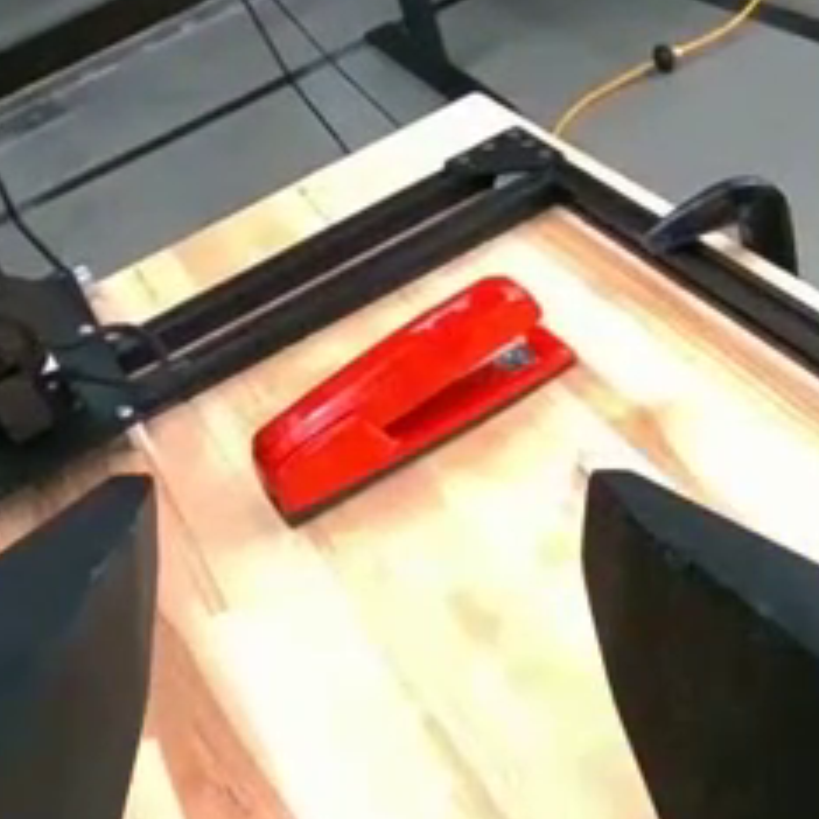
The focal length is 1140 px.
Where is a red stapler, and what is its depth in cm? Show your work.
Pixel: (470, 358)
Endpoints: (265, 482), (539, 314)
Size in pixels = √((539 − 265)² + (482 − 314)²) = 321 px
Real size ≈ 16.7 cm
Distance = focal length × real size / size in pixels = 1140 × 16.7 / 321 = 59.3 cm
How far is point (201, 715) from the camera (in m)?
0.509
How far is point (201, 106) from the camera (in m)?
3.132
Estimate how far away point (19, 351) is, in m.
0.652
